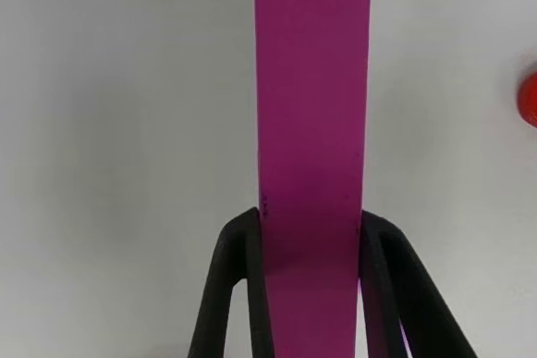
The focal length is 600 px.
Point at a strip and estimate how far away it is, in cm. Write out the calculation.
Pixel: (311, 67)
Edge pixels: (259, 204), (361, 204)
Size in pixels = 361 - 259 = 102 px
Actual size ~ 2.1 cm
Distance from the camera = focal length * actual size / size in pixels = 600 * 2.1 / 102 = 12.4 cm
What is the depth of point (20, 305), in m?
0.202
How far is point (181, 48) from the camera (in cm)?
18.7
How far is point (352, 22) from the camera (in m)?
0.109
